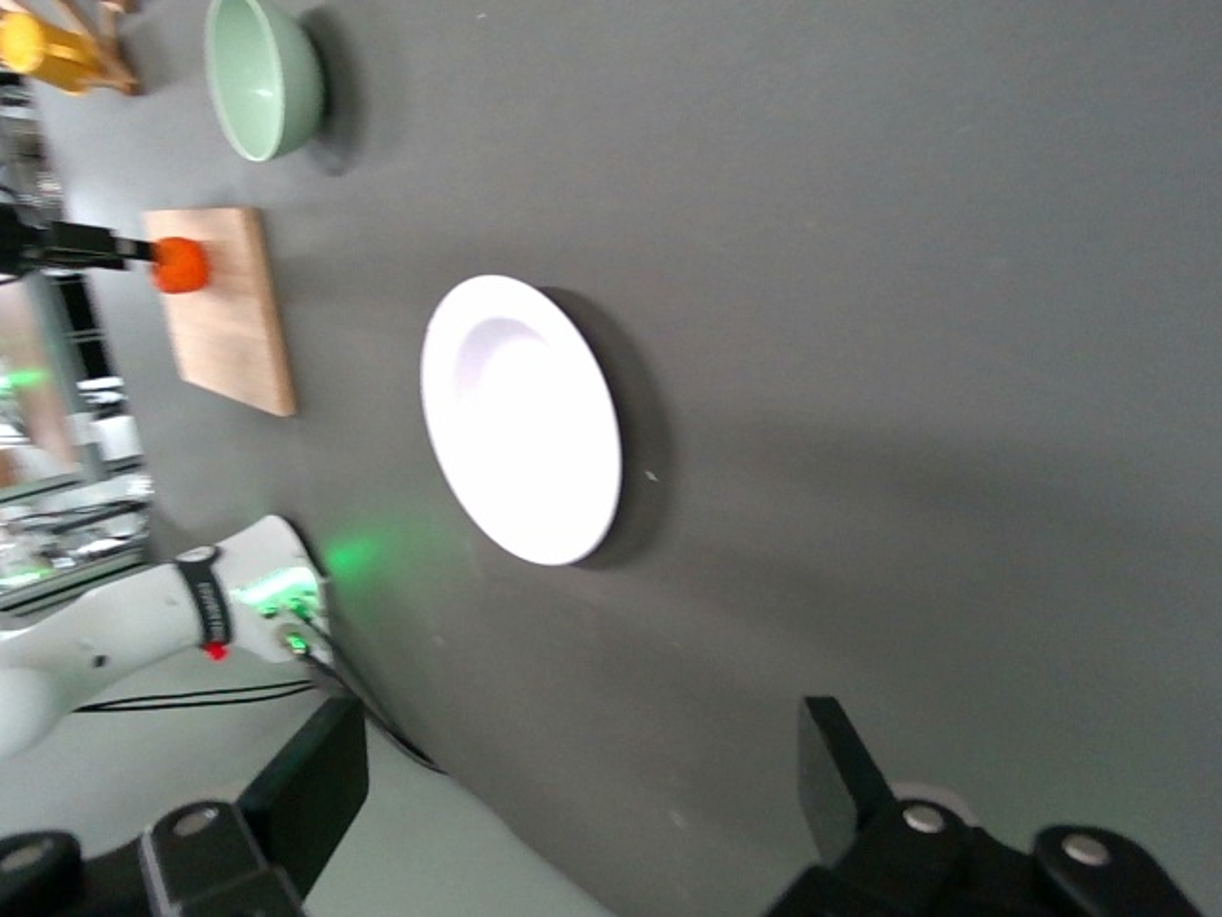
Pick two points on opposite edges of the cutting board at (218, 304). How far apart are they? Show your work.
Physical size ≈ 23.8 cm
Opposite edges: (199, 208), (238, 399)
Apparent size = √((238 − 199)² + (399 − 208)²) = 195 px
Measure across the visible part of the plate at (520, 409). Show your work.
Physical size ≈ 21.7 cm
Opposite edges: (465, 280), (577, 559)
Apparent size = √((577 − 465)² + (559 − 280)²) = 301 px
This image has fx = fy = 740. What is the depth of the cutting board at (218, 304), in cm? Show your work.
Depth = focal length × physical size ÷ apparent size = 740 × 23.8 ÷ 195 = 90.3 cm
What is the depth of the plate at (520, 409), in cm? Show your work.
Depth = focal length × physical size ÷ apparent size = 740 × 21.7 ÷ 301 = 53.3 cm
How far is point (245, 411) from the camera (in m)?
0.992
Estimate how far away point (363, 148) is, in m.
0.631
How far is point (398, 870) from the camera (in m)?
0.759
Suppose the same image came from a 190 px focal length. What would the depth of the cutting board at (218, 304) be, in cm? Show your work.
Depth = focal length × physical size ÷ apparent size = 190 × 23.8 ÷ 195 = 23.2 cm
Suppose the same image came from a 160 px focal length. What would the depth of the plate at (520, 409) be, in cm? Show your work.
Depth = focal length × physical size ÷ apparent size = 160 × 21.7 ÷ 301 = 11.5 cm
